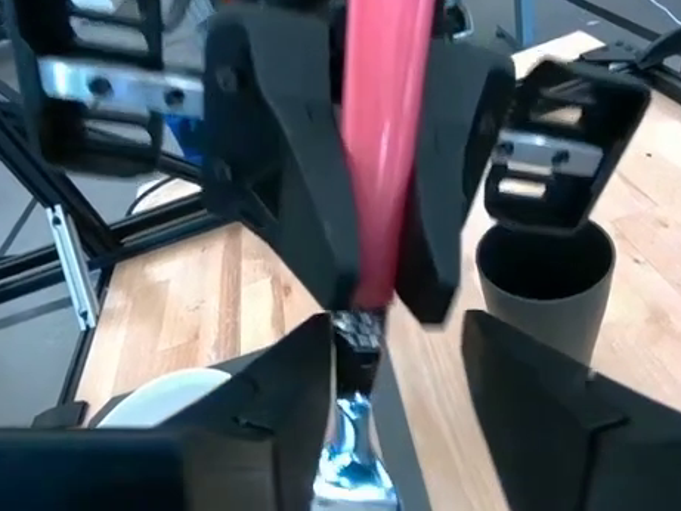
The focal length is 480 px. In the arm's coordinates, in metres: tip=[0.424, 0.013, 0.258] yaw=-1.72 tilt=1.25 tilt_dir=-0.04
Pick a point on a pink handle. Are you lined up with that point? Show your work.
Pink handle: pixel (372, 253)
Spot straight below the gripper: (396, 329)
Gap right in the image ≈ 0.002 m
Gap up in the image ≈ 0.000 m
Image right, in the arm's axes = (cos(yaw), sin(yaw)) = (cos(-1.72), sin(-1.72)) = (-0.149, -0.989)
Image up, in the arm's axes = (-sin(yaw), cos(yaw)) = (0.989, -0.149)
Move = gap right * image right + gap up * image up = 0.002 * (-0.149, -0.989) + 0.000 * (0.989, -0.149) = (0.000, -0.002) m
Target = tip + move = (0.424, 0.013) + (0.000, -0.002) = (0.424, 0.011) m
Length of the move = sqrt(0.000^2 + (-0.002)^2) = 0.002 m
Lined up (within 0.02 m)? 0.002 < 0.02, so yes
